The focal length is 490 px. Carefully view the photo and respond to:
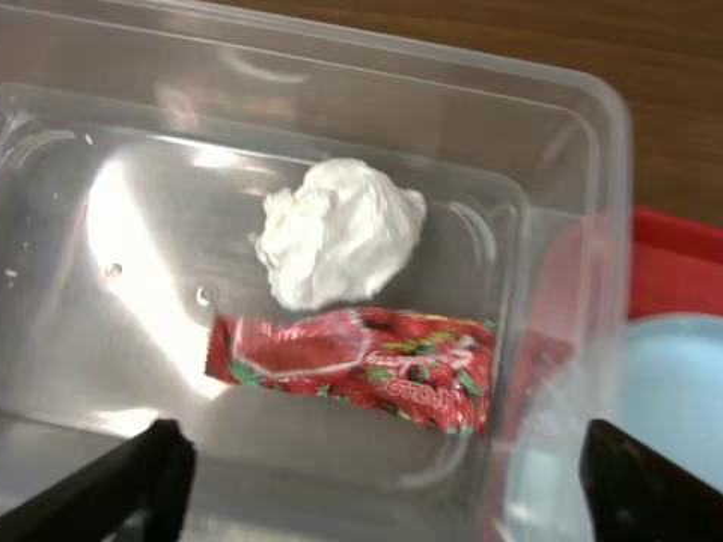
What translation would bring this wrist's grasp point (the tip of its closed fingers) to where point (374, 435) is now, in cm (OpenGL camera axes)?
(0.2, -4.7, -14.4)

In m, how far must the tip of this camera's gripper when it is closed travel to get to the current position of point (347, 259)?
0.130

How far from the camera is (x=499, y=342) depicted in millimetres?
241

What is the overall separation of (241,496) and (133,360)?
88mm

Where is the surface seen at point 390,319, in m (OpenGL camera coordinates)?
(0.015, -0.024, -0.241)

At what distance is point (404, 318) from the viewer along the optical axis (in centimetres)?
24.1

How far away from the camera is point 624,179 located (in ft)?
0.517

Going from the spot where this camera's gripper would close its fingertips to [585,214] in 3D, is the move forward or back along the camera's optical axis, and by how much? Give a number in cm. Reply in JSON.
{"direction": "forward", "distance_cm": 7.0}

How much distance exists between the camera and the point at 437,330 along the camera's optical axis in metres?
0.238

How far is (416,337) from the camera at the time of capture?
237 millimetres

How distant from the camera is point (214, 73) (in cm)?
22.1

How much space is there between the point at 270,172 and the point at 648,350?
22.1cm

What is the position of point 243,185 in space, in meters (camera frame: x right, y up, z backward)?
(-0.064, 0.047, -0.272)

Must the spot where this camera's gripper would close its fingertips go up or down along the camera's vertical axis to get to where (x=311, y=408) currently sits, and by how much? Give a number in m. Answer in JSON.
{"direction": "down", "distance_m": 0.034}

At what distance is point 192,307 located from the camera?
260 millimetres

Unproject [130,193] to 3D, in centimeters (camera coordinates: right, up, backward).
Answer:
(-12.6, 4.3, -27.5)

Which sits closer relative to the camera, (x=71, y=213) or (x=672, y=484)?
(x=672, y=484)

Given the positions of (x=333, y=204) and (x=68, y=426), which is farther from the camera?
(x=68, y=426)

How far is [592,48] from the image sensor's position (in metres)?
0.288

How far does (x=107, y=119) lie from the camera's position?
281 mm

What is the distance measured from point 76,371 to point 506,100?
0.798ft

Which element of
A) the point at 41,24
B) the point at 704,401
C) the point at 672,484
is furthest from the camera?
the point at 704,401

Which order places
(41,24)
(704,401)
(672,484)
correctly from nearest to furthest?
(672,484)
(41,24)
(704,401)

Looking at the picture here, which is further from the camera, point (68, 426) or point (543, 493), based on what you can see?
point (68, 426)

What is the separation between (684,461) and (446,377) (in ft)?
0.414

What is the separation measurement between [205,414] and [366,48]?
0.185m

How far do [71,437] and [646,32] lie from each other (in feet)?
1.295
